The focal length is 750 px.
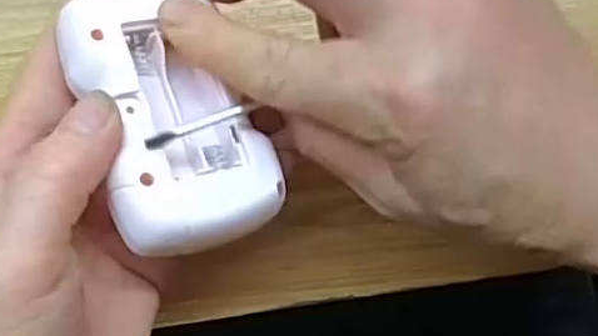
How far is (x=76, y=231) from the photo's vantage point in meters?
0.232

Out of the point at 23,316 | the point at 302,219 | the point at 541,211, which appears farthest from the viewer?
the point at 302,219

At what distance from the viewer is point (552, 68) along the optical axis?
21.0 centimetres

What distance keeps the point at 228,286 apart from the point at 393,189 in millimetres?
95

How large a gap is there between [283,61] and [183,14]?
0.039 meters

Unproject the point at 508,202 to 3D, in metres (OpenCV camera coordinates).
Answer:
(0.055, 0.009, 0.205)

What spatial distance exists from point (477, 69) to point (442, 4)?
0.061 feet

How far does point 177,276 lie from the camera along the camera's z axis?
0.276m

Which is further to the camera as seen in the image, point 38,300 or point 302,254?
point 302,254

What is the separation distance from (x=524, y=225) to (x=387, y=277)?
9.1 cm

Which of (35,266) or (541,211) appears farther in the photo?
(541,211)

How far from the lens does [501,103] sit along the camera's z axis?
0.198 meters

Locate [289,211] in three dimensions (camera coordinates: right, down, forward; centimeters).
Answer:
(-0.4, 1.7, 28.3)

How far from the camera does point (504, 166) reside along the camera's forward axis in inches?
7.92

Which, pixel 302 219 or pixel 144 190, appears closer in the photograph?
pixel 144 190

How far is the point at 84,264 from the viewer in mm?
230

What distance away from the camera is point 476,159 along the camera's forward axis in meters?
0.199

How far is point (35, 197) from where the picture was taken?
191 mm

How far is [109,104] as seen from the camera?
0.213 meters

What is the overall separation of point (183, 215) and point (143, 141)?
0.024m

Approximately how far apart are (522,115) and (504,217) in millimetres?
28

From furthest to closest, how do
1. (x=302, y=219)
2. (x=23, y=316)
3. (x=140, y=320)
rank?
(x=302, y=219)
(x=140, y=320)
(x=23, y=316)

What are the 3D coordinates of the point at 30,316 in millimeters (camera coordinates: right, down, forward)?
(-69, 38, 186)
